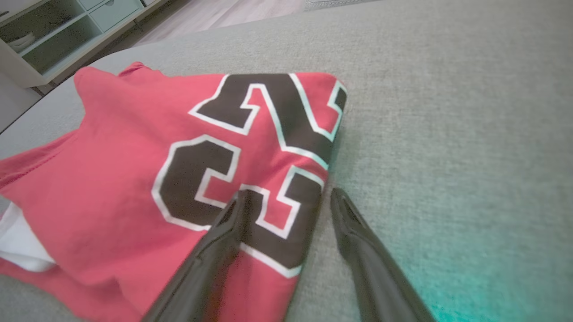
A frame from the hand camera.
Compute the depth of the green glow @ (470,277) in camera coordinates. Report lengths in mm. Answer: About 65 mm
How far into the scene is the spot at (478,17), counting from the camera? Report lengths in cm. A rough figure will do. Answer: About 13 cm
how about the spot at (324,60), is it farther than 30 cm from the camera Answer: Nope
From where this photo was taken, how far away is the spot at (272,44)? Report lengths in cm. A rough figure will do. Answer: About 18 cm
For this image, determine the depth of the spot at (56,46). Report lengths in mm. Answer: About 1375 mm
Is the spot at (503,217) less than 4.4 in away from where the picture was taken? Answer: Yep
